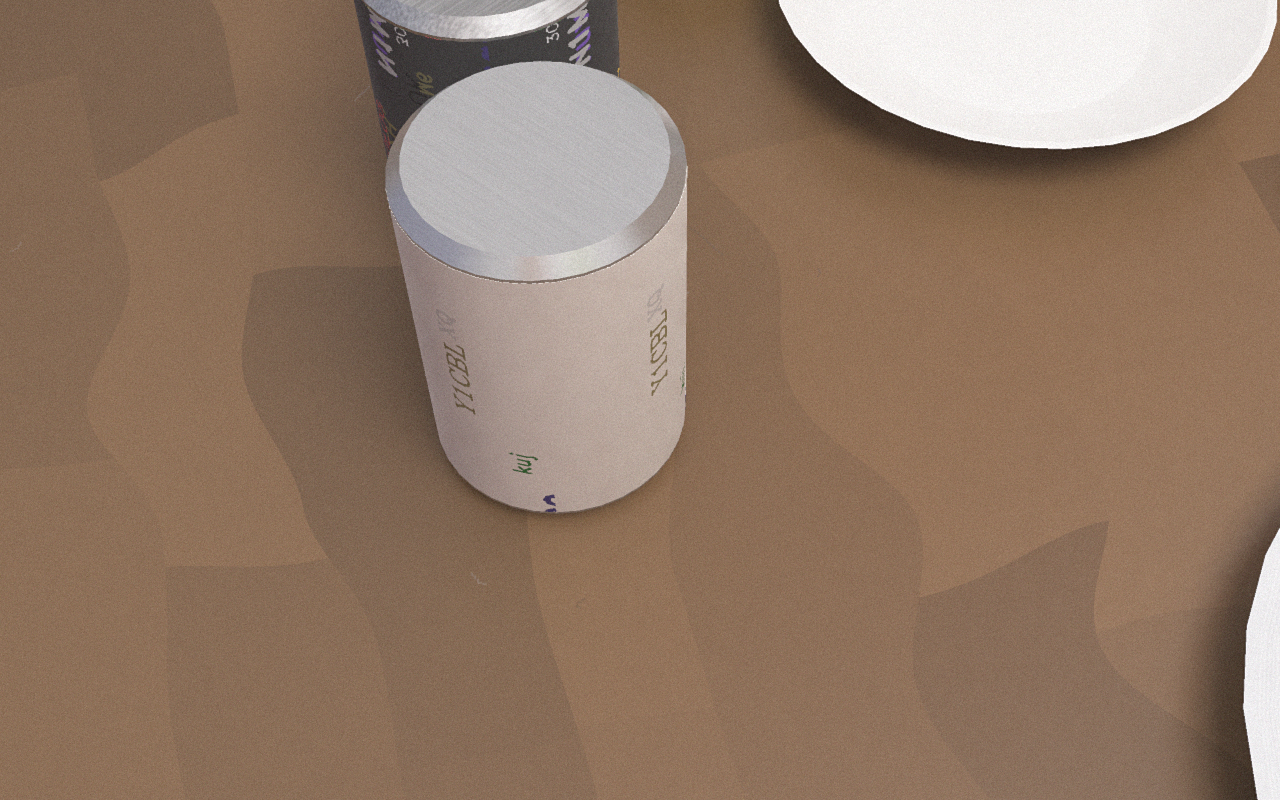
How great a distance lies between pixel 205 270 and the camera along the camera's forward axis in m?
0.509

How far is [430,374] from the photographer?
42.5 cm

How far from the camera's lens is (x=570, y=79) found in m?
0.399

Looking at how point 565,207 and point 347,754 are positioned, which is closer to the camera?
point 565,207

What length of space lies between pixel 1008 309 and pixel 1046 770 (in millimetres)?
152

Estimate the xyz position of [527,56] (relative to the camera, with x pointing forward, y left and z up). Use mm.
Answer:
(423, 30, 92)

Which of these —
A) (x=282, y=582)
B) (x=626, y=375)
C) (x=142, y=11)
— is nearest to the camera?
(x=626, y=375)

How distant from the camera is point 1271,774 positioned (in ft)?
1.241

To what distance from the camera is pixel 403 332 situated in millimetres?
493

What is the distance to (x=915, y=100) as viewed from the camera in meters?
0.533

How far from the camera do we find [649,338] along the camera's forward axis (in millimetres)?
402

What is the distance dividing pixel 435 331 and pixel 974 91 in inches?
9.42

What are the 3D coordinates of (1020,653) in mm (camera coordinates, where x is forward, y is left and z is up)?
(424, -102, -68)

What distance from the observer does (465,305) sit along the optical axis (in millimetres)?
379

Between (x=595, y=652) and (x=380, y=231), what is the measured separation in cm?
17.0

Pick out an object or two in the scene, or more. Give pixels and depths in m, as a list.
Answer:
- can (547,280): 0.366 m

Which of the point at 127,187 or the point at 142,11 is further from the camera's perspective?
the point at 142,11

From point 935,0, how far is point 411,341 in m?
0.234
